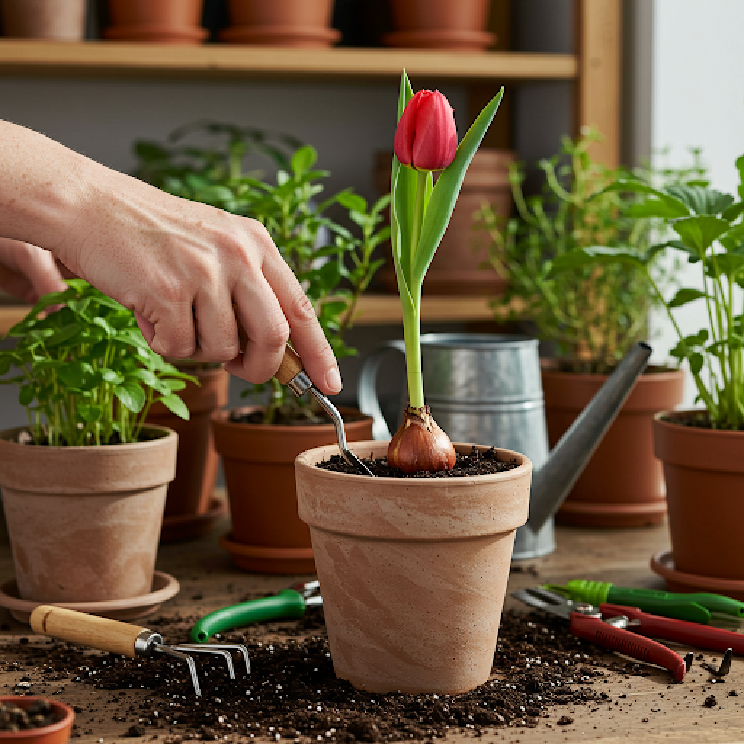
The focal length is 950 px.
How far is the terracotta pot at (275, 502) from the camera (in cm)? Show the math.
Edge pixels: (260, 407), (261, 571)
Real size parallel to the image plane: about 19.8 cm
Size in the image = sqrt((261 - 260)^2 + (571 - 407)^2) = 164 px
Depth = focal length * real size / size in the image = 950 * 19.8 / 164 = 114.7 cm
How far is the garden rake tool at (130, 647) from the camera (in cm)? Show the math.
Edge pixels: (30, 625), (251, 671)
Real size parallel to the image plane: about 20.1 cm
Size in the image = sqrt((251 - 30)^2 + (671 - 625)^2) = 226 px
Depth = focal length * real size / size in the image = 950 * 20.1 / 226 = 84.5 cm
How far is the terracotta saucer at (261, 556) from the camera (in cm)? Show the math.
Edge pixels: (220, 545), (314, 560)
Real size parallel to the image plane: about 11.6 cm
Size in the image = sqrt((314 - 220)^2 + (560 - 545)^2) = 95 px
Depth = focal length * real size / size in the image = 950 * 11.6 / 95 = 116.0 cm
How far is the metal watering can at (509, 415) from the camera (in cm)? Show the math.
Edge pixels: (358, 378), (639, 377)
Real size parallel to the image plane: about 34.9 cm
Size in the image = sqrt((639 - 358)^2 + (378 - 377)^2) = 281 px
Depth = focal length * real size / size in the image = 950 * 34.9 / 281 = 118.0 cm
